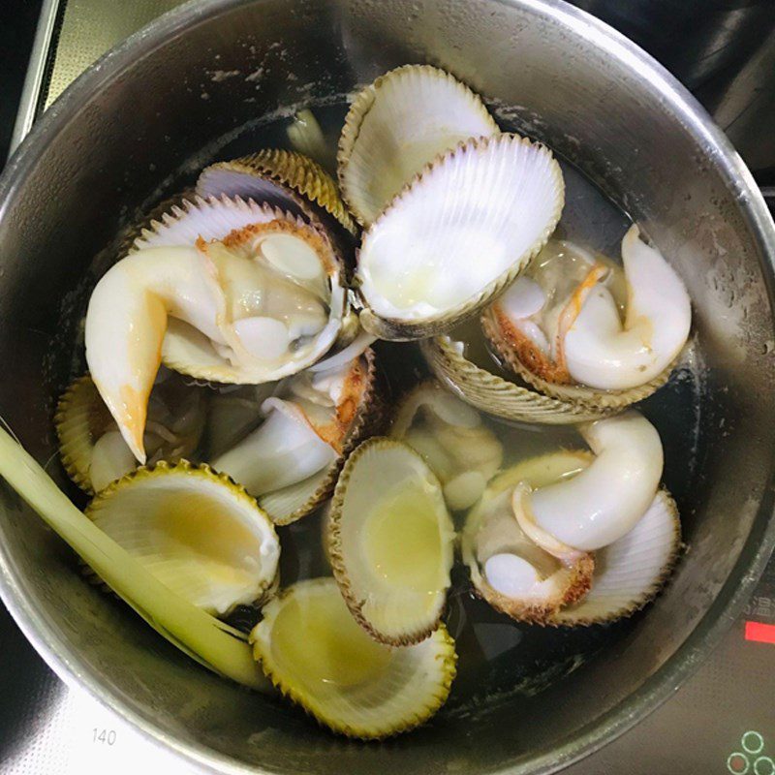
Depth reading at the surface at (766, 387)? Answer: 0.313 m
Distance from the open clam shell @ (240, 232) to the pale yellow clam shell interior @ (350, 664)? Answer: 0.122 m
distance the surface at (387, 662) and the surface at (656, 320) Answer: 0.120 m
How far from the camera would you say the open clam shell @ (240, 232) is? Answer: 0.325 m
depth of the pale yellow clam shell interior @ (350, 664) Answer: 0.318 m
quick q: the surface at (387, 662) under 0.7 m from the cam? Answer: yes
What's the camera's distance to the surface at (520, 500)? Answer: 0.321 m
